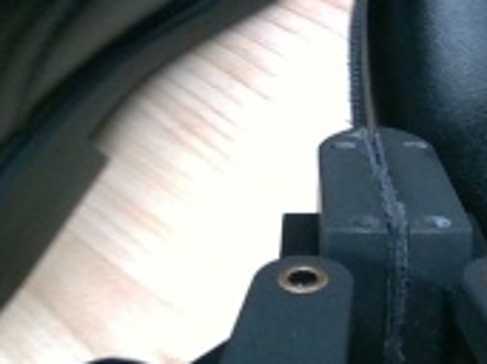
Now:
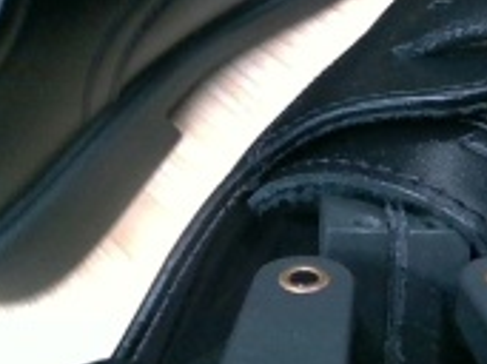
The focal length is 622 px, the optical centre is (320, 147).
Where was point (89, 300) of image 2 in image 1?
out of view
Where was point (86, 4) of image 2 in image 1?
out of view
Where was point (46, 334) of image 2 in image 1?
out of view
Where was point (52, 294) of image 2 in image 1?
out of view
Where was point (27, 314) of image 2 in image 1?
out of view
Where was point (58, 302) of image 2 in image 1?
out of view
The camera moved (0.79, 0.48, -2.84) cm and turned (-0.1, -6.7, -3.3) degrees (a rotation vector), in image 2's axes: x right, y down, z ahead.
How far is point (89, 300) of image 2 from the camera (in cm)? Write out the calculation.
In image 1: out of view, so can't triangulate
Depth ≈ 20.4 cm
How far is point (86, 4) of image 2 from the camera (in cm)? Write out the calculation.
In image 1: out of view, so can't triangulate
Depth ≈ 15.7 cm
